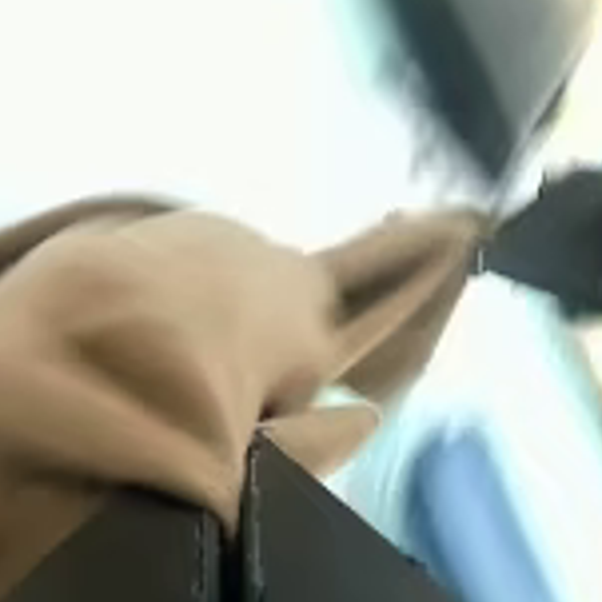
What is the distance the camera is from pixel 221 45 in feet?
2.576

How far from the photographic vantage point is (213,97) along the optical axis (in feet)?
2.512

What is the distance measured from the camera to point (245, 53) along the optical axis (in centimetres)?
80.7

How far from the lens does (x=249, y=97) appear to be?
2.614 feet

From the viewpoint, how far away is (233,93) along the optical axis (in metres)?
0.784
